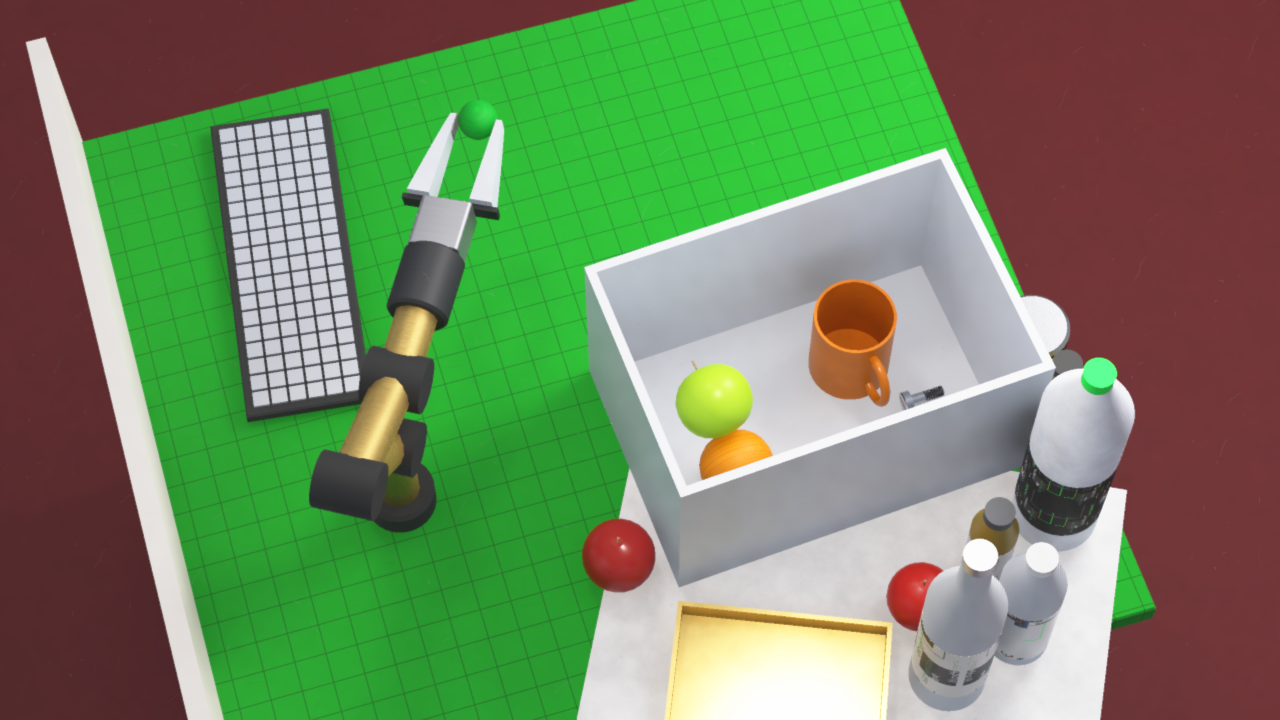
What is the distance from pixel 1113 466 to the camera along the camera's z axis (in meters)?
2.529

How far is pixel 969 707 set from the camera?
260.6 cm

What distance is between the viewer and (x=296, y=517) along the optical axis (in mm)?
2702

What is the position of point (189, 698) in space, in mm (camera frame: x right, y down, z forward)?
(-408, 307, 2418)

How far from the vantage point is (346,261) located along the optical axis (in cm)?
282.1

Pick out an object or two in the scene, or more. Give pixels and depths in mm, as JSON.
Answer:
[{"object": "mug", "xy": [853, 341], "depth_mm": 2782}, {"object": "bolt", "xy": [919, 397], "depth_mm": 2738}]

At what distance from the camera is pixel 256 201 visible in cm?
285.2

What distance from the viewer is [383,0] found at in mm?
4000

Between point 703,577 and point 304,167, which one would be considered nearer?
point 703,577

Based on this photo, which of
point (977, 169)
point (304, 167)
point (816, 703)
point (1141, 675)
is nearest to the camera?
point (816, 703)

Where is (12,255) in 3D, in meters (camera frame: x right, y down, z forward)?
(-0.894, -0.149, 3.803)

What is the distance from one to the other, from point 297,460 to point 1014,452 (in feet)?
2.389

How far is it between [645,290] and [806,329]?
226 mm

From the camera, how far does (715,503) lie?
2512 mm

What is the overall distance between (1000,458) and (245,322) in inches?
31.20

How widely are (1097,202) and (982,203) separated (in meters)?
1.013

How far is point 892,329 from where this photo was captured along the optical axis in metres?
2.674

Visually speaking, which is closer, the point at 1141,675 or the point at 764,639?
the point at 764,639
